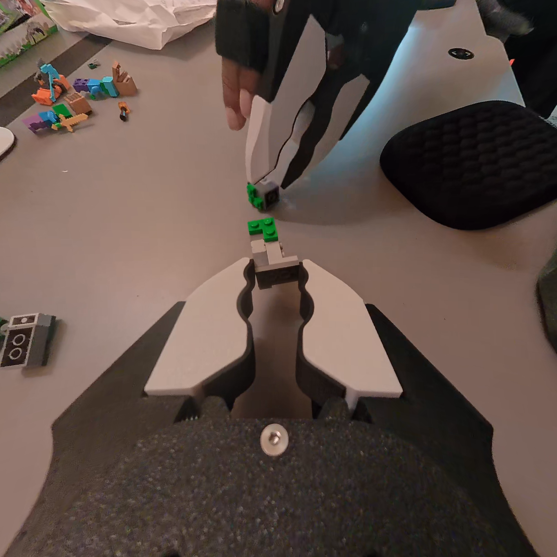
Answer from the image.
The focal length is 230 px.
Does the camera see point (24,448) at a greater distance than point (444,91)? nope
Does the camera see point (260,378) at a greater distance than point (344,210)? nope
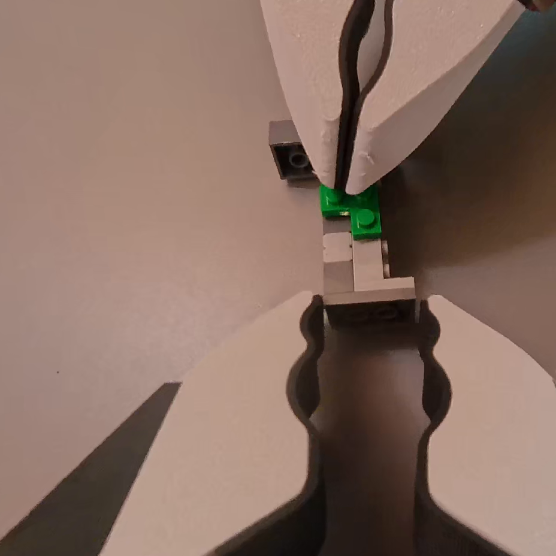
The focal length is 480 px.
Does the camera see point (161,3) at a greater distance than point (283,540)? yep
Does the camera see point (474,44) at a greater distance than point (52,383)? nope
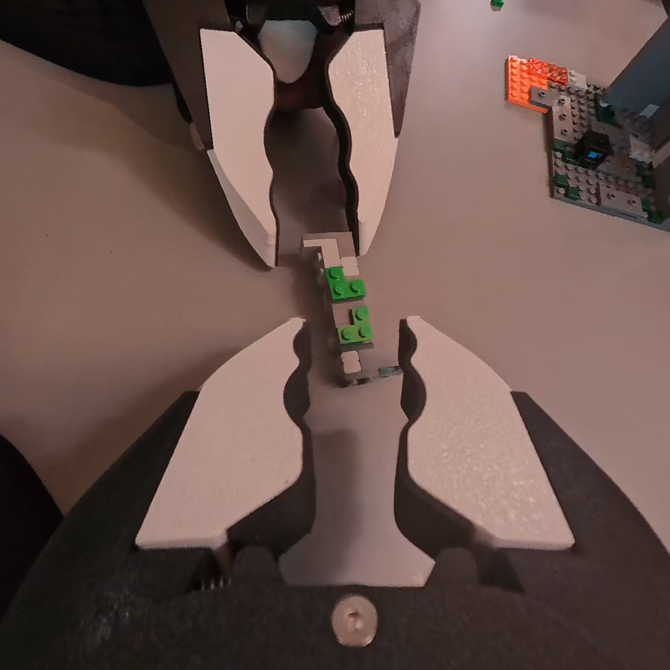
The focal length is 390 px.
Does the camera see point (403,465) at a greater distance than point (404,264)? nope
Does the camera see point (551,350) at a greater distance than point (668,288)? nope
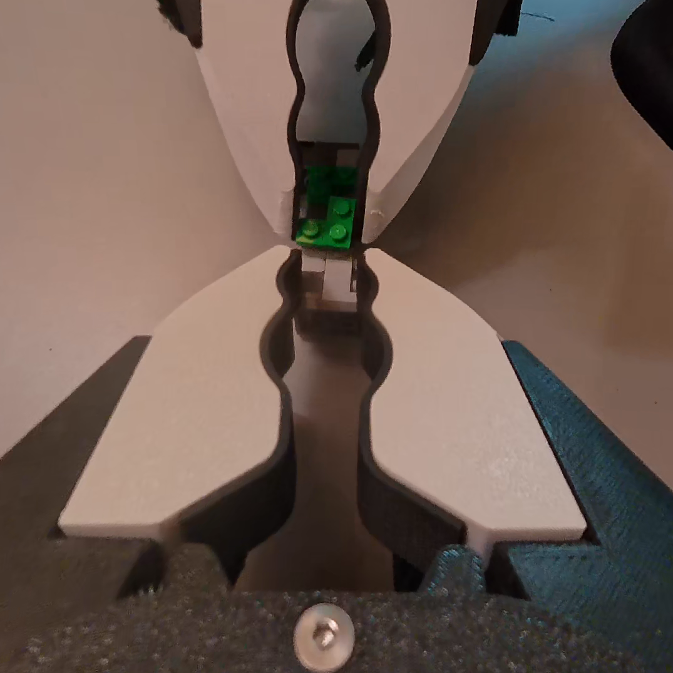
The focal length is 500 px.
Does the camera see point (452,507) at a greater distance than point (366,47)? nope
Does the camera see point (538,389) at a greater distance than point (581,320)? nope
